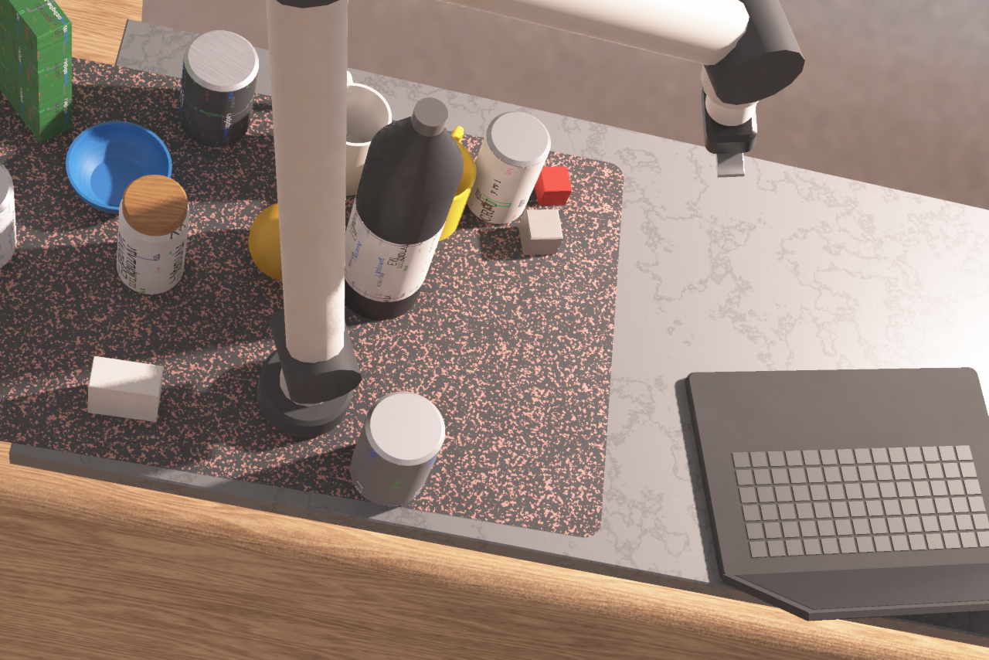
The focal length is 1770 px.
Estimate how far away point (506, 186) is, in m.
1.790
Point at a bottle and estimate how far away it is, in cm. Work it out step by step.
Location: (400, 212)
Edge pixels: (356, 193), (444, 222)
Size in the image = √((444 − 356)² + (222 − 193)²) = 93 px
Actual size ≈ 8.5 cm
Depth = focal length × actual size / size in the image = 1770 × 8.5 / 93 = 161.8 cm
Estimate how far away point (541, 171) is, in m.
1.867
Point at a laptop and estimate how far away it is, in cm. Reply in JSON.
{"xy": [847, 488], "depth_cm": 179.1}
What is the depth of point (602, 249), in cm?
187.4
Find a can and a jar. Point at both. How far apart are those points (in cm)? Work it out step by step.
Can: at (218, 88), depth ≈ 173.6 cm
Jar: at (152, 234), depth ≈ 163.6 cm
Difference in the image plane ≈ 15.6 cm
Depth difference = 173.6 − 163.6 = 10.0 cm
Straight-line distance = √(difference in the image plane² + depth difference²) = √(15.6² + 10.0²) = 18.5 cm
